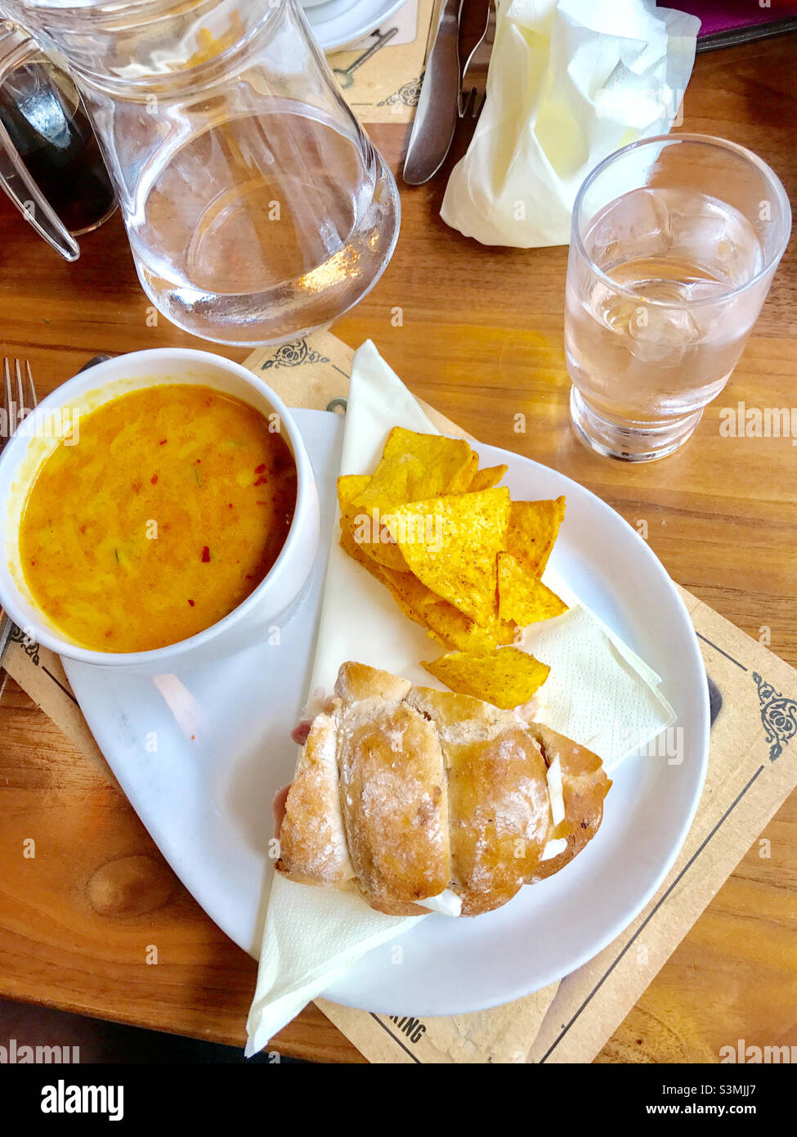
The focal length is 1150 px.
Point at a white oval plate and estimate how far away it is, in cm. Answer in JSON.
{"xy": [259, 761], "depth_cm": 44.6}
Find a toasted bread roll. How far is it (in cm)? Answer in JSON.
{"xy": [433, 797], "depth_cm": 39.7}
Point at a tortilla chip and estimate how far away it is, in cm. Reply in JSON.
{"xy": [457, 547], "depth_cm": 43.1}
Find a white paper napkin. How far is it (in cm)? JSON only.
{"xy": [400, 648], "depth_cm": 44.6}
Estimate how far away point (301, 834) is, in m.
0.399
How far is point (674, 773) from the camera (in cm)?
42.2
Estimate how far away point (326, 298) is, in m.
0.527
